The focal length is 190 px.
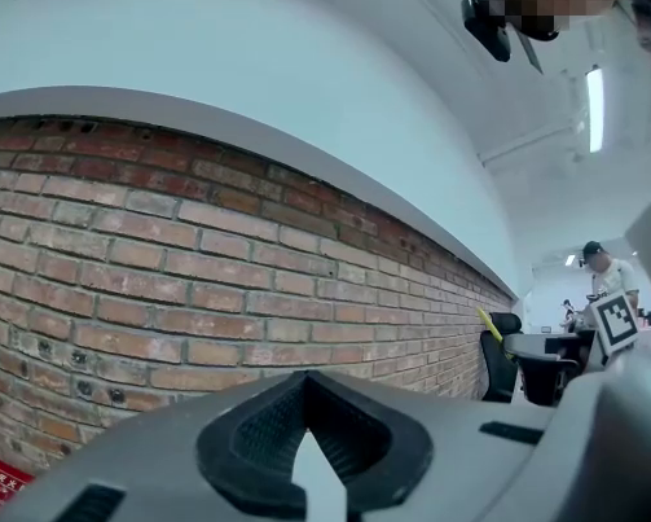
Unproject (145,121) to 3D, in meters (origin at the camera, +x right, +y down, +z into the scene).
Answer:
(-0.383, -0.320, 0.273)

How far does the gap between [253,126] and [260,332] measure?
17.51 inches

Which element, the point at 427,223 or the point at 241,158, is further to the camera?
the point at 427,223

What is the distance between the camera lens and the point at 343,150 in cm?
45.3

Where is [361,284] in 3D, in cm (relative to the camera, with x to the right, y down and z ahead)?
(11.3, 7.1, 60.0)

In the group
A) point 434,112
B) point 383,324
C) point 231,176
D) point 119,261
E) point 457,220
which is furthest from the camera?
point 434,112

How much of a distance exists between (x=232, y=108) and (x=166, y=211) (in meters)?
0.254

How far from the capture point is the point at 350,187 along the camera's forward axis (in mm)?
544

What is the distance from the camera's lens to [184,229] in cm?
34.8

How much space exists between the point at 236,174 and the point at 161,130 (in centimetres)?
23.3

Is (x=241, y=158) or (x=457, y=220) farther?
(x=457, y=220)

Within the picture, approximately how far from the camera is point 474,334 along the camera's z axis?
1.155 m

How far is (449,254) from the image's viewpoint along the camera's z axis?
103.6cm

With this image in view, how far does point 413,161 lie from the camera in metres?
0.673

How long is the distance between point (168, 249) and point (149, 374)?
0.850 ft

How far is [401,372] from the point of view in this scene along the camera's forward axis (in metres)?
0.651

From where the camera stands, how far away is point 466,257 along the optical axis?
98.9 centimetres
